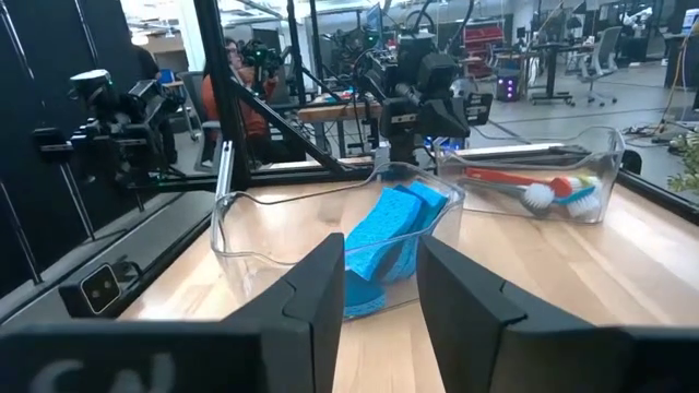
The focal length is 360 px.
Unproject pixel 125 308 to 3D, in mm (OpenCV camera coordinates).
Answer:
(-241, 121, 376)

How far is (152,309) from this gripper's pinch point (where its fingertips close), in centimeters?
35.3

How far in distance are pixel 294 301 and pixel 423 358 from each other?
247 mm

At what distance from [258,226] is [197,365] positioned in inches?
19.66

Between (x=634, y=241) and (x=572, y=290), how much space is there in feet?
0.41

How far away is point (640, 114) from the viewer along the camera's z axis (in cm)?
303.2

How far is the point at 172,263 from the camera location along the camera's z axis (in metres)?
0.45

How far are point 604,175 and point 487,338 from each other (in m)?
0.48

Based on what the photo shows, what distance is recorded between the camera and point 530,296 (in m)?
0.07

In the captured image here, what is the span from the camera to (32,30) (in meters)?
1.72

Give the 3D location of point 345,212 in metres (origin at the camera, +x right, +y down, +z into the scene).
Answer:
(-0.006, 0.025, 0.528)

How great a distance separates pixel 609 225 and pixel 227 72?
60.8 centimetres

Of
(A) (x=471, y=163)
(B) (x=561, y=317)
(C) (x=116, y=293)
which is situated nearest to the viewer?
(B) (x=561, y=317)

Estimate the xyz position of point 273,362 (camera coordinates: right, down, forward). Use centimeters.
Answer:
(-0.8, 1.7, 3.7)

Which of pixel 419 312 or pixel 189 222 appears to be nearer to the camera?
pixel 419 312

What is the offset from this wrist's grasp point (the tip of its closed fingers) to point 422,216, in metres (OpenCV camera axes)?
(0.063, 0.003, 0.248)

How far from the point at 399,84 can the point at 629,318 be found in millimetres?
400

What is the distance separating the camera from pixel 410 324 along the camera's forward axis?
12.18 inches

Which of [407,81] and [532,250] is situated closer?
[532,250]

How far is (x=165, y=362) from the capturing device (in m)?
0.03

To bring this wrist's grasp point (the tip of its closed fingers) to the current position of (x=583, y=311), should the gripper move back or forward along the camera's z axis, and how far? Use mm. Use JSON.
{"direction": "forward", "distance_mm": 192}

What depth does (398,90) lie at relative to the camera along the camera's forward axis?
53.7 cm

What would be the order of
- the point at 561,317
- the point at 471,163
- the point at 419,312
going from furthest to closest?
the point at 471,163 > the point at 419,312 > the point at 561,317

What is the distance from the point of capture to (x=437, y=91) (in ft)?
1.68

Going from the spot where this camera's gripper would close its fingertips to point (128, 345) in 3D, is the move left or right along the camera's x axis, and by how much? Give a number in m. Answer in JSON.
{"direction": "left", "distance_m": 0.032}

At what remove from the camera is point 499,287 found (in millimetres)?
71
